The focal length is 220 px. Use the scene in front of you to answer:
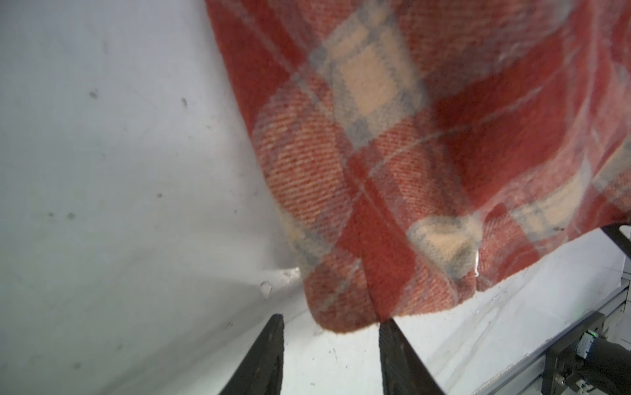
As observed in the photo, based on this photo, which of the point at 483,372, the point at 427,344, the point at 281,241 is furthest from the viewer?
the point at 483,372

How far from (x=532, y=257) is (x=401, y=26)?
177 millimetres

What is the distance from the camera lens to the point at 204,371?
95 mm

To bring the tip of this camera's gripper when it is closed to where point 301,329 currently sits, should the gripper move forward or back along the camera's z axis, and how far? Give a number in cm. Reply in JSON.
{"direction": "forward", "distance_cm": 2.0}

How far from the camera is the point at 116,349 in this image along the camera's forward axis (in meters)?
0.08

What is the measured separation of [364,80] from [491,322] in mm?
249

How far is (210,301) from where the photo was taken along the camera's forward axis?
3.63 inches

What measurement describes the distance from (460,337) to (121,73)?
10.38 inches

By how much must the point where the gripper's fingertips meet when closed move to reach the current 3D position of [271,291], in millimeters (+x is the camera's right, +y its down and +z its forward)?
(-24, -9, 9)

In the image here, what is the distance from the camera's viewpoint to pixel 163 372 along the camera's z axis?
8.8cm

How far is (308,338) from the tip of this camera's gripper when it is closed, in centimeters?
3.1

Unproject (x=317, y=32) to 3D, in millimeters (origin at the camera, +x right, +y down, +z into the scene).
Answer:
(-2, -51, 73)

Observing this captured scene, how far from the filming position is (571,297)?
1.037ft

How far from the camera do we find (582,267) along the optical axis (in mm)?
319

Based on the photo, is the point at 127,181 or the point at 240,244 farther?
the point at 240,244

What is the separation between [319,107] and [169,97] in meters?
0.05

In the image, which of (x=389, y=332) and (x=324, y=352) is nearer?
(x=389, y=332)

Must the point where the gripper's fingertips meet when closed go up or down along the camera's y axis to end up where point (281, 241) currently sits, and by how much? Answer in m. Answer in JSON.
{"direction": "up", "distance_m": 0.031}

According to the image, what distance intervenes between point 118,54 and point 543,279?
1.304 ft

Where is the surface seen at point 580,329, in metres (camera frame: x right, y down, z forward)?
(0.397, 0.190, 0.340)

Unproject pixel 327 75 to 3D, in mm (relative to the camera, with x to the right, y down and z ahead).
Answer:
(1, -39, 76)

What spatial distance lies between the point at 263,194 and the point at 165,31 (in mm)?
60

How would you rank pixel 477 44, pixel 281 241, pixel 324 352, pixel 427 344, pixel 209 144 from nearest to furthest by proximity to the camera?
pixel 477 44 < pixel 209 144 < pixel 281 241 < pixel 324 352 < pixel 427 344

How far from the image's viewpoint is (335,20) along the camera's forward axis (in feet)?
0.23

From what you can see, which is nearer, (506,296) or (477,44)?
(477,44)

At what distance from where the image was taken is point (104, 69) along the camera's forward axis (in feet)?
0.22

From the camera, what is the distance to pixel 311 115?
7.7 cm
